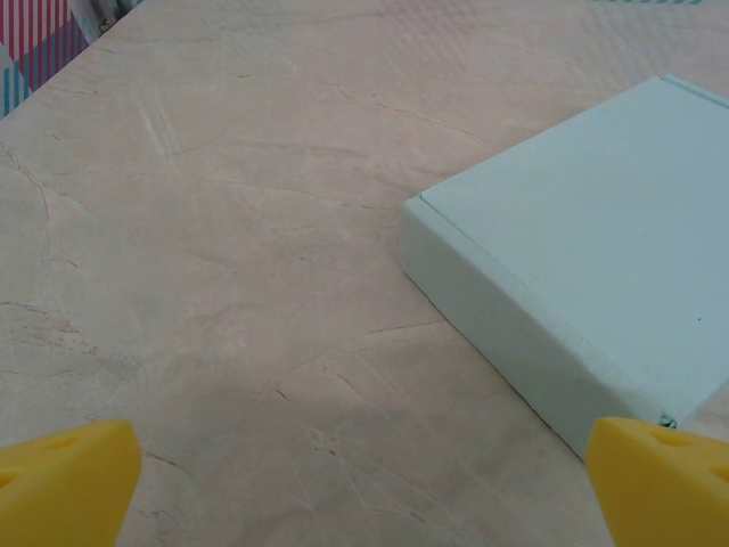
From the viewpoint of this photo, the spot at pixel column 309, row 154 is 10 inches away.
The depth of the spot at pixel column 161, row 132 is 10 inches.
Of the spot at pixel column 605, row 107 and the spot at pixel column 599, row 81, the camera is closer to the spot at pixel column 605, row 107.
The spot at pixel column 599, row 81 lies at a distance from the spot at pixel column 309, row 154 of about 8 inches.
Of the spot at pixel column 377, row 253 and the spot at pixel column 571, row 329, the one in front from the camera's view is the spot at pixel column 571, row 329.
